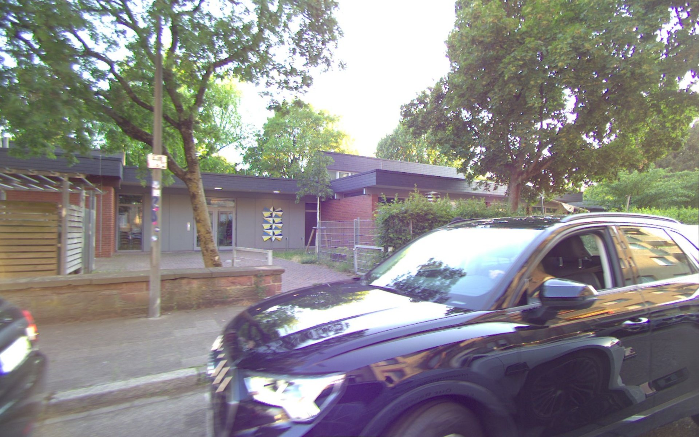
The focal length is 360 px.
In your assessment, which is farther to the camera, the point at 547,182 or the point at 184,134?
the point at 547,182

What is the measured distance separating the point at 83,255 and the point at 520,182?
1476 centimetres

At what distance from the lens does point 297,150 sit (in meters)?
35.8

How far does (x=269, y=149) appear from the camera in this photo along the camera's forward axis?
35.6 metres

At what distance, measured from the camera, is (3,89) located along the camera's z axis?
5069 mm

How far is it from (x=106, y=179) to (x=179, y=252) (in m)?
3.93

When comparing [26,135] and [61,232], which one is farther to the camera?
[26,135]

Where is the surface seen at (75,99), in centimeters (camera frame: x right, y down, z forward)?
(-418, -177, 542)

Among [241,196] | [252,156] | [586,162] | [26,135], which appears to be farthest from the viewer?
[252,156]

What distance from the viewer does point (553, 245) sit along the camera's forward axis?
8.57ft

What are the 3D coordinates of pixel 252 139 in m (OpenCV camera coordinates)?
(-10.98, -8.65, 39.48)

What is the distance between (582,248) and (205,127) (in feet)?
29.6

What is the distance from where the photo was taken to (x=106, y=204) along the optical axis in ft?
46.9

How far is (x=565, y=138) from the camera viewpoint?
10124 millimetres

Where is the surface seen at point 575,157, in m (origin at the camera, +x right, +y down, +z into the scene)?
(7.88, -2.17, 12.65)

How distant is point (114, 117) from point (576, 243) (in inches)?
324

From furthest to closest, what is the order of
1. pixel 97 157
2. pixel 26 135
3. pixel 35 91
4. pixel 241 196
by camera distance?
pixel 241 196
pixel 97 157
pixel 26 135
pixel 35 91

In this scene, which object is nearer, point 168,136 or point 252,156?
point 168,136

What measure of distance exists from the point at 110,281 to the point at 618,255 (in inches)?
250

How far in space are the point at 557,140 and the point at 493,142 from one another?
3.51 m

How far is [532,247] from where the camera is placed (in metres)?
2.17

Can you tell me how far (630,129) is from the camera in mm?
15012

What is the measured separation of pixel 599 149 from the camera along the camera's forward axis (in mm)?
13793
